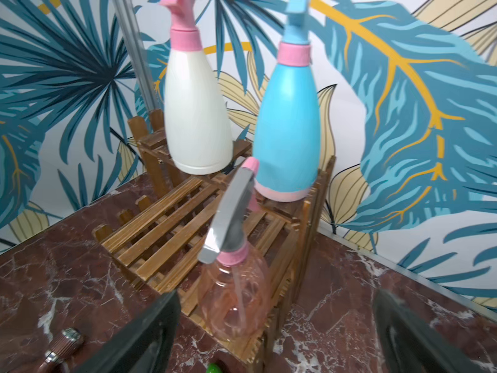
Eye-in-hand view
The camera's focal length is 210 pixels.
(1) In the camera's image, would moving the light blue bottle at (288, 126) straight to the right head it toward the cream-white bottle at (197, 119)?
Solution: No
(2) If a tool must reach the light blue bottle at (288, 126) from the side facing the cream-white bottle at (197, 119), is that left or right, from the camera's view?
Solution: Left
